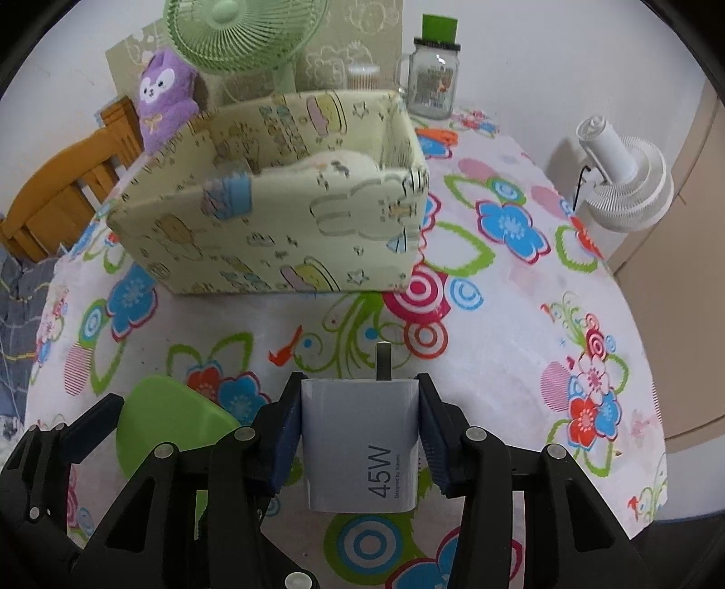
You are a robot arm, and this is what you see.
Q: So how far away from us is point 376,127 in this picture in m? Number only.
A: 0.214
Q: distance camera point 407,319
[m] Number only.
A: 0.188
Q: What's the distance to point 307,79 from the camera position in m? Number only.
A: 0.392
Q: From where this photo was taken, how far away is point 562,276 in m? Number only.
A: 0.207
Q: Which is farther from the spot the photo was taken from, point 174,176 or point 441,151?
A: point 441,151
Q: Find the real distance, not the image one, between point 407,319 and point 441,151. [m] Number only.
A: 0.249
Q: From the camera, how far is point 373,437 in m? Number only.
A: 0.095
